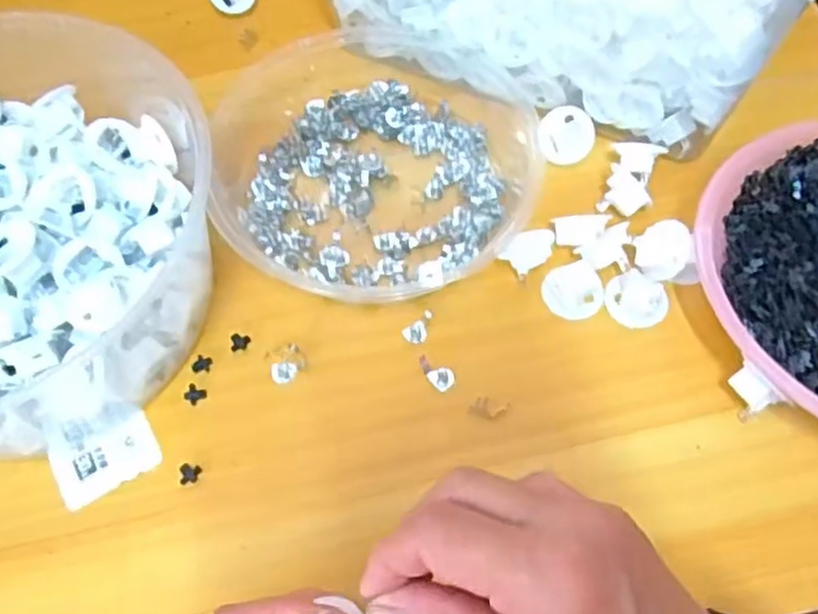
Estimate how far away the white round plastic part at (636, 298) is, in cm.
39.6
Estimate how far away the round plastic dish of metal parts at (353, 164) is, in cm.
43.5
